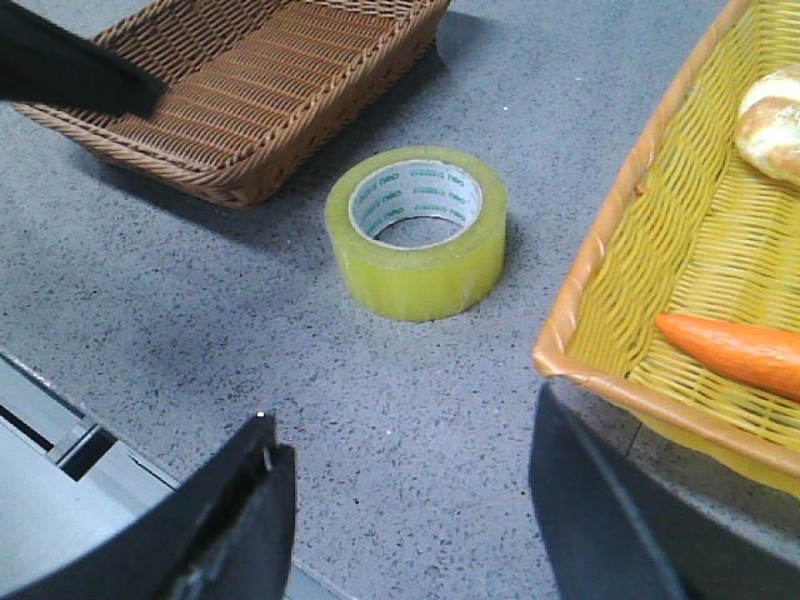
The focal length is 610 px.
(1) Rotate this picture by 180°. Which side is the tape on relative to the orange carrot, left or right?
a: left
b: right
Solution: b
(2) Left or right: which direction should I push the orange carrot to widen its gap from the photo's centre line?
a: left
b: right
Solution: b
